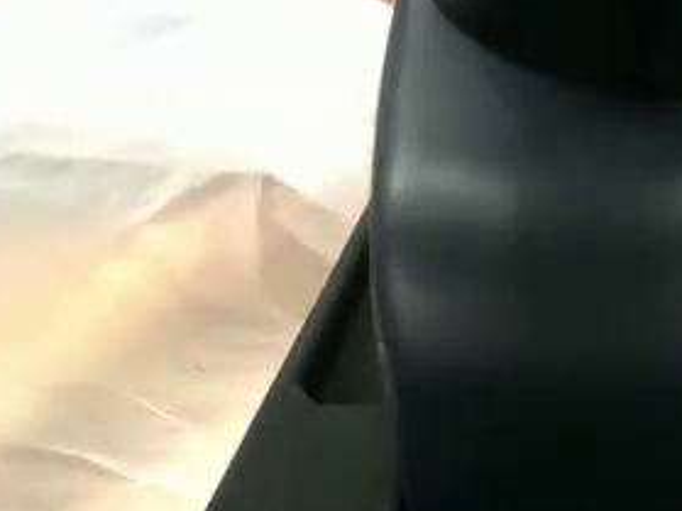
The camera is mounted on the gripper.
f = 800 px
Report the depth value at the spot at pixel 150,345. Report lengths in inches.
10.6 inches
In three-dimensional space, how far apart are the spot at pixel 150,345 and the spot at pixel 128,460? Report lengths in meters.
0.039 meters
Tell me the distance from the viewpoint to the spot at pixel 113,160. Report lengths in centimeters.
22.8 centimeters
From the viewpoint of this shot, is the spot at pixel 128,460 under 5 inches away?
nope
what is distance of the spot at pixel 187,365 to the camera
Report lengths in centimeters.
26.5 centimeters
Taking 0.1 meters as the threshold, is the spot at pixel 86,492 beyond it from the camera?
yep
